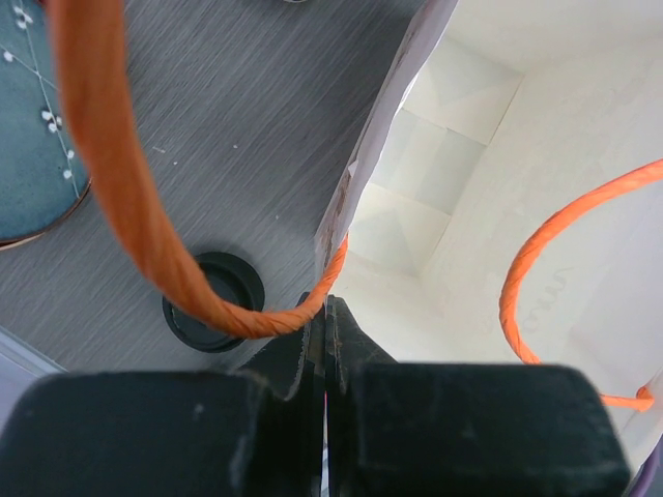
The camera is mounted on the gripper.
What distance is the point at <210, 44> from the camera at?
About 33.5 centimetres
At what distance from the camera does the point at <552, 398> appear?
About 3.3 centimetres
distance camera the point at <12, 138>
About 33.5 centimetres
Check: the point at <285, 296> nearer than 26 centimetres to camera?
Nope
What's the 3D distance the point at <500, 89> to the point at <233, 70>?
About 22.7 centimetres
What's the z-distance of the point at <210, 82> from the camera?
About 34.4 centimetres
